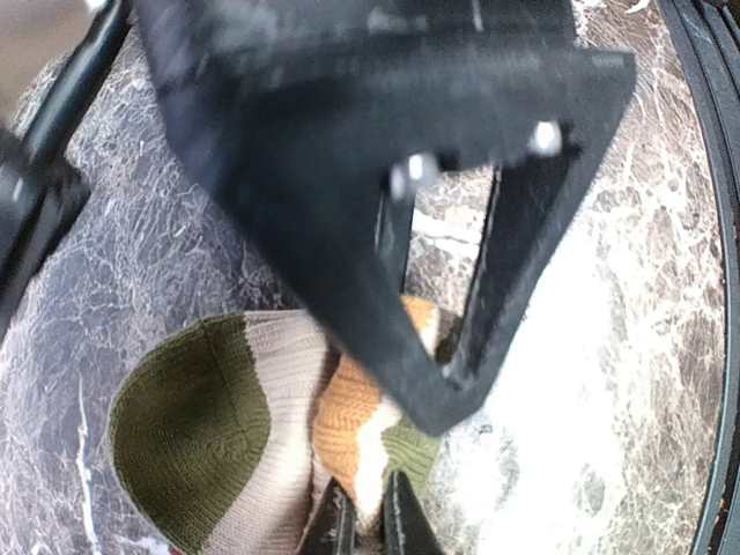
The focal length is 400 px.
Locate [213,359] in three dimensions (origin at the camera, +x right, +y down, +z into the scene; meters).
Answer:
(-0.042, 0.023, 0.107)

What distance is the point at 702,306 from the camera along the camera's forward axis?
114 mm

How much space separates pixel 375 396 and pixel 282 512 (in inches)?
1.68

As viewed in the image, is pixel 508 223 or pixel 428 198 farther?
pixel 428 198

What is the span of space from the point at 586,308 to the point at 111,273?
0.17m

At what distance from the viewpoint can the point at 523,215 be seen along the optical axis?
59 mm

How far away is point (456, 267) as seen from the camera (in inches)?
4.91

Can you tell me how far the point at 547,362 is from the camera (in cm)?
11.5

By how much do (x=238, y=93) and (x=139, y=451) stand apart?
9.3 centimetres

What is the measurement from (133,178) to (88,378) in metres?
0.08

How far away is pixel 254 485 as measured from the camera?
9.4cm

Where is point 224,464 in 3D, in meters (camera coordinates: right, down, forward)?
(-0.037, 0.050, 0.096)

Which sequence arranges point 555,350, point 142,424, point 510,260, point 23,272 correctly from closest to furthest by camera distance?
point 23,272 < point 510,260 < point 142,424 < point 555,350

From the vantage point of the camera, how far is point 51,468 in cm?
11.3

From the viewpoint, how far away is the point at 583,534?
98 millimetres

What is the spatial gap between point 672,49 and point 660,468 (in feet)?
0.71

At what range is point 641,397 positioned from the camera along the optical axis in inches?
4.27

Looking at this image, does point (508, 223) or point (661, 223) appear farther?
point (661, 223)

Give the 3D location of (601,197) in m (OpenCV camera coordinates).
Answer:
(0.091, -0.031, 0.128)

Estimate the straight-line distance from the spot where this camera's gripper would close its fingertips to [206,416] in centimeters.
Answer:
4.8

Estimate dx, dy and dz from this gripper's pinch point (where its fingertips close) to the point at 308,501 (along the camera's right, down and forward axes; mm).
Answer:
(-16, 6, 1)

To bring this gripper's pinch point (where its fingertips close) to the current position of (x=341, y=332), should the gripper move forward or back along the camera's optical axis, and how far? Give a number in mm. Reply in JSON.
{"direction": "back", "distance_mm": 37}

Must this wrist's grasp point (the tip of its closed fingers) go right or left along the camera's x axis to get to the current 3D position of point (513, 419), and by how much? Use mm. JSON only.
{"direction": "right", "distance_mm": 45}

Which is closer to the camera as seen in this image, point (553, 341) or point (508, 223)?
point (508, 223)

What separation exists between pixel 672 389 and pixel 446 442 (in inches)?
3.38

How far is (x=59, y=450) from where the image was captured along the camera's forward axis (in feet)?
0.38

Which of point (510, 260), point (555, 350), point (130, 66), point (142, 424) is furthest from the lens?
point (130, 66)
